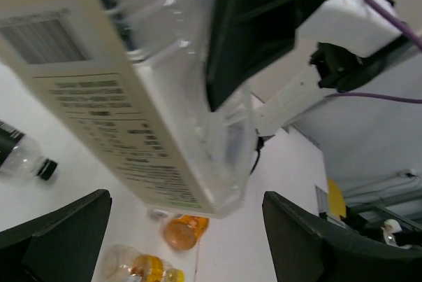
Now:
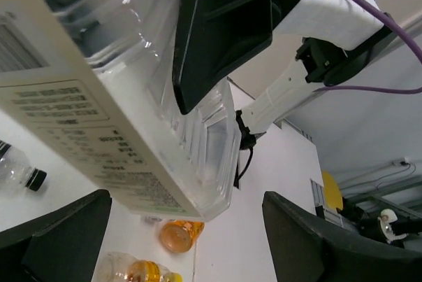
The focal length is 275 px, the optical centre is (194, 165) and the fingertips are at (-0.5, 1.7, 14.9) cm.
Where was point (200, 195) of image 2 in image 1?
[217, 192]
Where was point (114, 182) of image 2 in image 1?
[135, 175]
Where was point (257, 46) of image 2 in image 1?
[279, 50]
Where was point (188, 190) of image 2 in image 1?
[206, 187]
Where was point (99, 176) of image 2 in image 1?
[121, 168]
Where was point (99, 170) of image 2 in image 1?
[122, 161]
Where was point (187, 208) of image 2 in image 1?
[203, 204]
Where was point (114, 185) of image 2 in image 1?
[133, 177]
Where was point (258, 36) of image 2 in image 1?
[280, 41]
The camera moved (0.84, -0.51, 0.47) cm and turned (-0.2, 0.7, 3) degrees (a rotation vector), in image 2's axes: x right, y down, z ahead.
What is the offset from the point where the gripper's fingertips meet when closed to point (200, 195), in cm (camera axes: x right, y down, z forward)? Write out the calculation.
Match in image 1: (217, 192)
Lens distortion: small
With the camera's turn undone = (217, 192) rotated by (0.2, -0.7, -3) degrees = (215, 190)
Parallax in x = 215 − 200 = 15 px
Pixels from centre = 215 − 194 = 21 px
Depth = (focal length × move right − pixels from centre × move ahead) ÷ parallax = (275 × 0.84 − 21 × 0.47) ÷ 15 = (231 − 9.87) ÷ 15 = 221.13 ÷ 15 = 14.7 cm
Right of the camera = (x − centre x) × depth ÷ focal length = (200 − 194) × 14.7 ÷ 275 = 0.3 cm
Down from the camera = (y − centre y) × depth ÷ focal length = (195 − 165) × 14.7 ÷ 275 = 1.6 cm
Offset = (right, down, depth) − fingertips = (0.3, 1.6, 14.7) − (-0.5, 1.7, 14.9) = (0.8, -0.1, -0.2) cm
Between the fingers? yes
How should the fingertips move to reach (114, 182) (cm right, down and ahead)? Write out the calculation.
Match in image 1: (135, 175)
Lens distortion: small
With the camera's turn undone = (135, 175) rotated by (0.2, -0.7, -3) degrees = (132, 177)
Parallax in x = 132 − 114 = 18 px
Pixels from centre = 132 − 194 = -62 px
Depth = (focal length × move right − pixels from centre × move ahead) ÷ parallax = (275 × 0.84 − (-62) × 0.47) ÷ 18 = (231 − (-29.14)) ÷ 18 = 260.14 ÷ 18 = 14.5 cm
Right of the camera = (x − centre x) × depth ÷ focal length = (114 − 194) × 14.5 ÷ 275 = -4.2 cm
Down from the camera = (y − centre y) × depth ÷ focal length = (182 − 165) × 14.5 ÷ 275 = 0.9 cm
Offset = (right, down, depth) − fingertips = (-4.2, 0.9, 14.5) − (-0.5, 1.7, 14.9) = (-3.7, -0.8, -0.4) cm
Between the fingers? maybe
